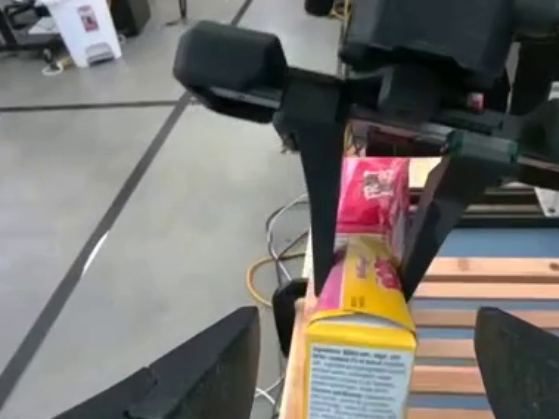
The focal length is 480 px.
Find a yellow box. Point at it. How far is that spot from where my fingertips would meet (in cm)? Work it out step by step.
Where the fingertips would meet: pixel (370, 327), depth ≈ 11.0 cm
Yellow box: pixel (362, 332), depth ≈ 16.8 cm
Ahead = object depth - fingertip depth = 16.8 - 11.0 = 5.8 cm
Right of the fingertips ≈ 0.3 cm
Down from the fingertips ≈ 1.2 cm
Straight-line distance = √(ahead² + right² + down²) = √(5.8² + 0.3² + 1.2²) = 5.9 cm
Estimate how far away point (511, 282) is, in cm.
37.5
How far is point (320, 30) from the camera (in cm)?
376.8
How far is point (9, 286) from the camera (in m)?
1.889
